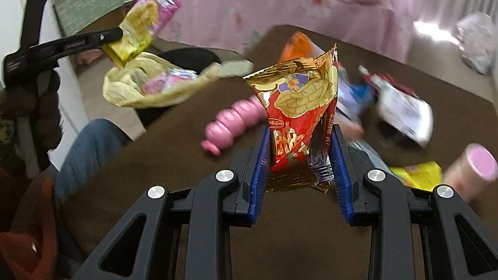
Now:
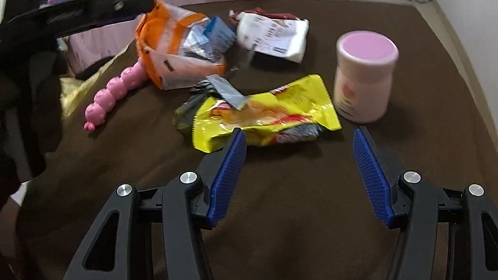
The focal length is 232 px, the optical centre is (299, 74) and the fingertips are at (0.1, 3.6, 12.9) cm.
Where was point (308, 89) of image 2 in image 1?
[430, 175]
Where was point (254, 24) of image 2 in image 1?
[394, 98]
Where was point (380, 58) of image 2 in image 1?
[488, 174]
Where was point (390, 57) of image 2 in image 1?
[493, 174]
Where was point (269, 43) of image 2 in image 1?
[404, 122]
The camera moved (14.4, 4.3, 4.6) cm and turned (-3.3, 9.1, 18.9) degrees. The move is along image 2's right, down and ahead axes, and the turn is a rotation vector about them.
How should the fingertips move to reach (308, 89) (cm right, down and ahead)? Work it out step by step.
Same point in image 1: (430, 175)
Lens distortion: too large to triangulate
Estimated depth ≈ 21.9 cm
Right of the camera = (x - centre x) · depth / focal length = (308 - 299) · 21.9 / 232 = 0.8 cm
Down from the camera = (y - centre y) · depth / focal length = (89 - 74) · 21.9 / 232 = 1.4 cm
From the fingertips = (right, down, depth) - fingertips = (0.8, 1.4, 21.9) - (0.1, 3.6, 12.9) = (0.7, -2.2, 9.0) cm
Is that point where the fingertips would close? no
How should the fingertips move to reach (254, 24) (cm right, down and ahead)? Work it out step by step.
Same point in image 1: (394, 98)
Lens distortion: too large to triangulate
Estimated depth ≈ 28.1 cm
Right of the camera ≈ -5.7 cm
Down from the camera ≈ -6.3 cm
From the fingertips = (right, down, depth) - fingertips = (-5.7, -6.3, 28.1) - (0.1, 3.6, 12.9) = (-5.8, -9.9, 15.2) cm
Is that point where the fingertips would close? no
